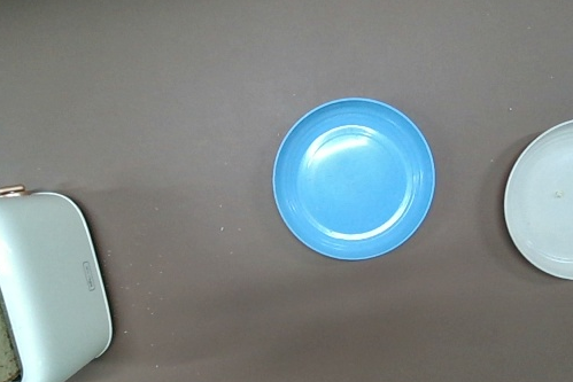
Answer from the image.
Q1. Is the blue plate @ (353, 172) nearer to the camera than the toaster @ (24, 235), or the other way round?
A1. The toaster is closest.

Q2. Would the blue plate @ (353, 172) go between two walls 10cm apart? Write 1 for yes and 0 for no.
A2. 0

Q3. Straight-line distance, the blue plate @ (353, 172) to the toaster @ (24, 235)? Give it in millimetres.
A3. Roughly 378mm in a straight line.

